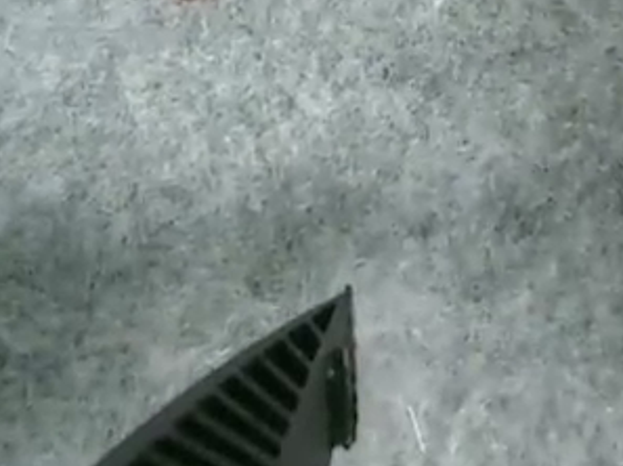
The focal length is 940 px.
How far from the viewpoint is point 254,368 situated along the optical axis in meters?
0.118

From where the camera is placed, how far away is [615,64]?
199mm

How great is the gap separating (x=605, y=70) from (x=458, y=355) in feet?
0.229

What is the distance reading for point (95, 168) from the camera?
0.187 meters

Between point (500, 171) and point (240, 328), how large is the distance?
0.201 feet

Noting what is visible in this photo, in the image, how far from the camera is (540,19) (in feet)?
0.653

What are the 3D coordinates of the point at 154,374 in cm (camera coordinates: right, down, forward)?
(-2.9, 2.6, 18.2)

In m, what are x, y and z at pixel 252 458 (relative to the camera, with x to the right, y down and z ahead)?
(-0.006, 0.024, 0.105)

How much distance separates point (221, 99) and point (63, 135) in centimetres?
3.0

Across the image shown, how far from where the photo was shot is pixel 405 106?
7.61 inches

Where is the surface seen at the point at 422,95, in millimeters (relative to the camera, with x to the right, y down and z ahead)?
(23, -28, 194)

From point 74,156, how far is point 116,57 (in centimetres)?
2.1

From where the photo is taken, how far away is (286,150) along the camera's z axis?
0.624ft

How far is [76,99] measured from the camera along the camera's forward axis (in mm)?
189

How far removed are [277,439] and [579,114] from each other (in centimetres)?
11.7

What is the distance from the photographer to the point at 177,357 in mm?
182

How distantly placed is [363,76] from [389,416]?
68mm

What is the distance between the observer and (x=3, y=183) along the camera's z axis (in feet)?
0.608
